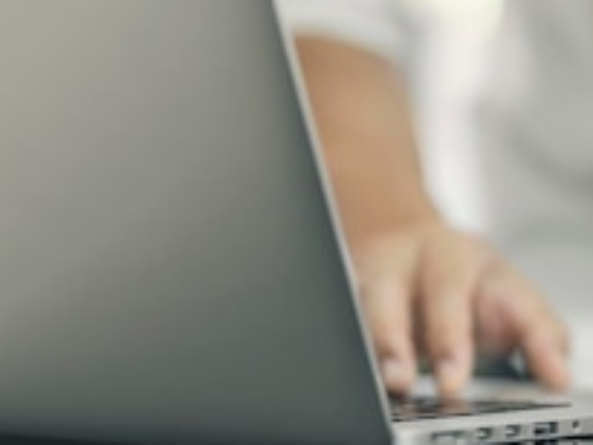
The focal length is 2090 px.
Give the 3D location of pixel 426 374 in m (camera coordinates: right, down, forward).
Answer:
(0.07, 0.08, 1.16)

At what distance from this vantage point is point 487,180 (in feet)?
5.03

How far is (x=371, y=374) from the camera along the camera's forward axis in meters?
0.73

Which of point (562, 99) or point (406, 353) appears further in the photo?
point (562, 99)

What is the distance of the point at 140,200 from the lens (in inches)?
30.1

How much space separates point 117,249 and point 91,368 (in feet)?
0.24

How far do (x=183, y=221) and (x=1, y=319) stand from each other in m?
0.13

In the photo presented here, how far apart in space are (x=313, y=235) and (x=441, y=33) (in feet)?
7.11

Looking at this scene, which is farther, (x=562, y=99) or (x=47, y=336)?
(x=562, y=99)

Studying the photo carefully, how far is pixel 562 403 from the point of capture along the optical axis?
2.92ft

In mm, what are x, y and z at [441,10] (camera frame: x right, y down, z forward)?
(199, -292, 2861)

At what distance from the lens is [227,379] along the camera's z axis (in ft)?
2.57

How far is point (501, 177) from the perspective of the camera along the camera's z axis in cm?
151

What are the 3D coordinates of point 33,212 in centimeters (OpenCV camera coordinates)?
(-10, 0, 81)

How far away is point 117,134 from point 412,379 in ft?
0.83

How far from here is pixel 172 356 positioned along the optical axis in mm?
800

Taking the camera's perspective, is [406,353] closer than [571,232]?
Yes

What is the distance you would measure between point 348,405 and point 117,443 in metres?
0.16

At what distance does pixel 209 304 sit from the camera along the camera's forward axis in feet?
2.52

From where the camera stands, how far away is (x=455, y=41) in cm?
283

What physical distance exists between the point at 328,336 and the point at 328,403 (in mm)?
33
